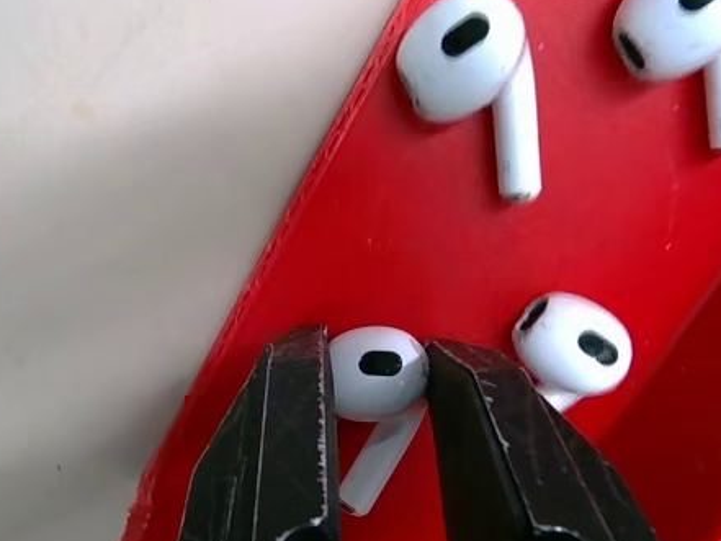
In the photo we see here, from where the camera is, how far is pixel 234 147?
0.324 feet

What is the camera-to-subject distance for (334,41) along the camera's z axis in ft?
0.322

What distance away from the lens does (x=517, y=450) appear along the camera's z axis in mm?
70

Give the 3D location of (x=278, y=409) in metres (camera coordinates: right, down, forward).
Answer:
(-0.009, 0.016, 0.073)

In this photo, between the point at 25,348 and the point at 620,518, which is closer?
the point at 620,518

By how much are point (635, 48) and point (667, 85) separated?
0.46 inches

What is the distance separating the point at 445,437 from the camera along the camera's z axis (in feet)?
0.290

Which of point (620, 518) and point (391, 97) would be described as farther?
point (391, 97)

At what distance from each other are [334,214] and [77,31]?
0.045 m

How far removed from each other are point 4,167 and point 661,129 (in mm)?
100

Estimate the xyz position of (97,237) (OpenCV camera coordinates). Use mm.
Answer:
(-40, -5, 98)

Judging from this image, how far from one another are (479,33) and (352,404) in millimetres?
52

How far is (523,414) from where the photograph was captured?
0.076 metres

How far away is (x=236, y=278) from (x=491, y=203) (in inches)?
1.65

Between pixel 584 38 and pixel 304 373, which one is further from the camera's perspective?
pixel 584 38

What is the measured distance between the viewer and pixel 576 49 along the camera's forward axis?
0.100 meters

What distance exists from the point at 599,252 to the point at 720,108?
0.027 meters

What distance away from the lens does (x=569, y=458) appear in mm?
70

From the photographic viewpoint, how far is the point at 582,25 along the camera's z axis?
0.326 ft

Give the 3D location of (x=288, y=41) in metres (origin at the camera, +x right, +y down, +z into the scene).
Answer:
(-0.011, -0.034, 0.097)

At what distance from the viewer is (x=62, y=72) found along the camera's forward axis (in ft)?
0.304
